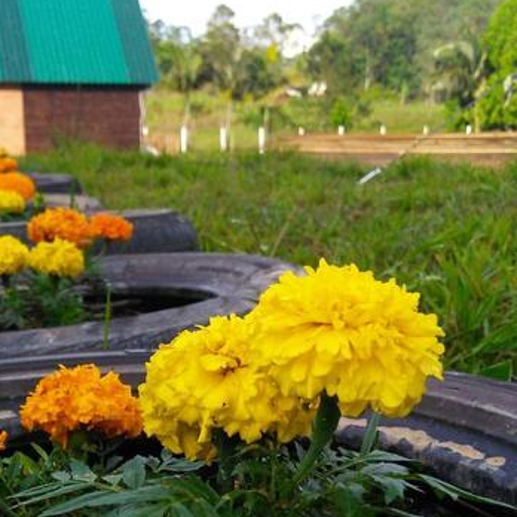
Input: Quick one: depth of the spot at pixel (403, 311)?
Output: About 473 millimeters
Input: which one is more distant the spot at pixel (458, 409) or the yellow marigold flower at (348, 339)
Output: The spot at pixel (458, 409)
Input: Is the yellow flower cluster at (291, 360) at less than 800 millimeters from the camera? (Y/N)
Output: Y
Input: What's the straight distance from the yellow marigold flower at (348, 339) over to the yellow flower cluster at (291, 360)?
Output: About 24 millimeters
Input: Give the 3D distance separating the spot at pixel (458, 409) and the spot at pixel (403, 311).
Output: About 139 millimeters
Input: Estimate depth: the spot at pixel (370, 324).
Output: About 469 millimeters
Input: Less than 300 millimeters between the lens and the spot at pixel (345, 501)? (Y/N)
Output: N
